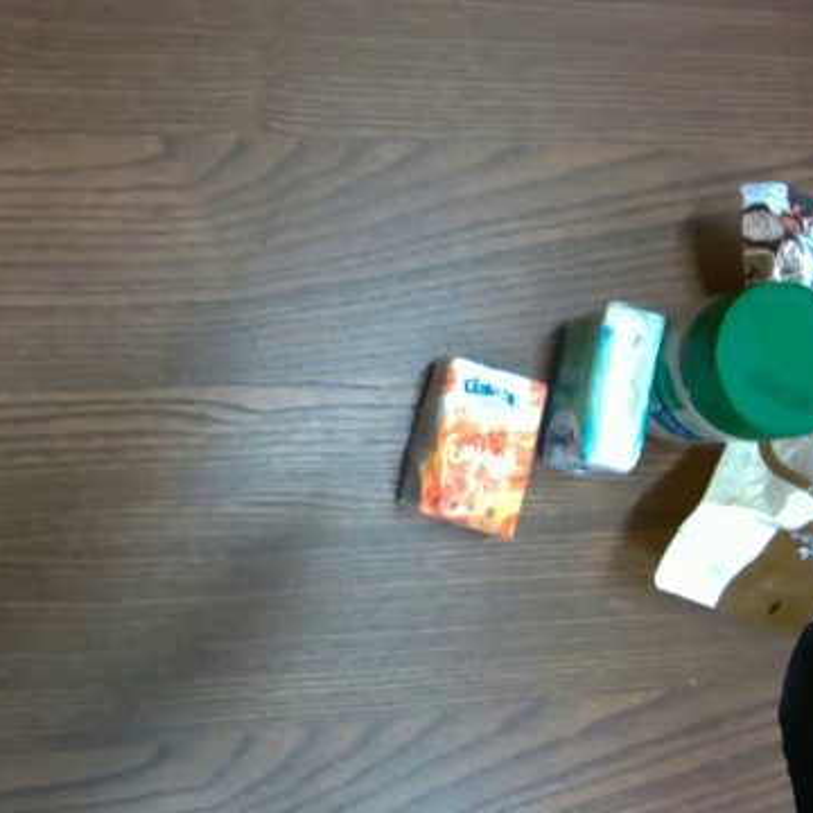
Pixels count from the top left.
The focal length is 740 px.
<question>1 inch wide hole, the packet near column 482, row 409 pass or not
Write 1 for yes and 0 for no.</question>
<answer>0</answer>
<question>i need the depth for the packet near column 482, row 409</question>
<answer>13.3 inches</answer>
